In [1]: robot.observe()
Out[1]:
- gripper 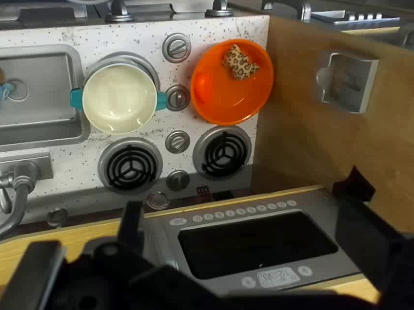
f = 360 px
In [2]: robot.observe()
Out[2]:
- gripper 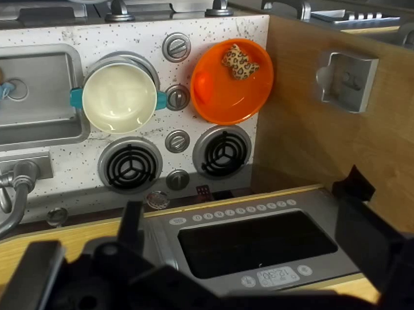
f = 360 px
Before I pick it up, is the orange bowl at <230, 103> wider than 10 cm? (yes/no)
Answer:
yes
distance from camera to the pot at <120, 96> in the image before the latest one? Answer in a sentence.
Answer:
The pot at <120, 96> in the image before the latest one sits 64.4 cm from the camera.
